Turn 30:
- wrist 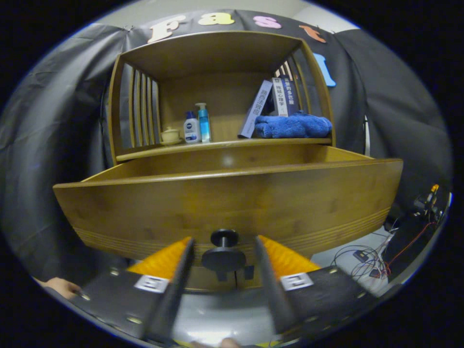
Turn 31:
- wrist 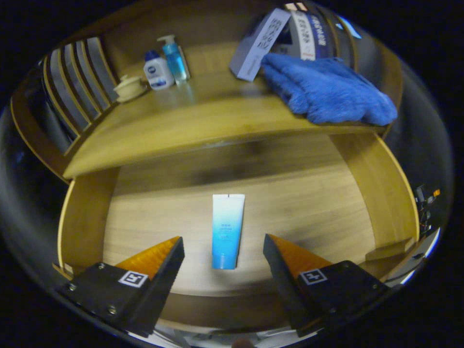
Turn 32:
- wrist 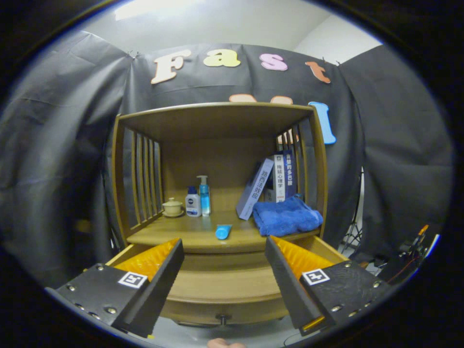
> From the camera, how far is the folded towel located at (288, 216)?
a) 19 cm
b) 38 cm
b
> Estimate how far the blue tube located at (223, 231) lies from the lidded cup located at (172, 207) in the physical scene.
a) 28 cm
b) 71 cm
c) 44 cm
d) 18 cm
a
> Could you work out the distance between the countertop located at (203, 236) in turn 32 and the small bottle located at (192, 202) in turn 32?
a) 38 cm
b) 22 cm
b
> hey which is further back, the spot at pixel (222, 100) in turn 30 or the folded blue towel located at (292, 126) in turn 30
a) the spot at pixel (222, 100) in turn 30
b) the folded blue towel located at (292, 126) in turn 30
a
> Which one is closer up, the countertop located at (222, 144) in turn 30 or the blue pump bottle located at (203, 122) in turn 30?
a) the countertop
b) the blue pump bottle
a
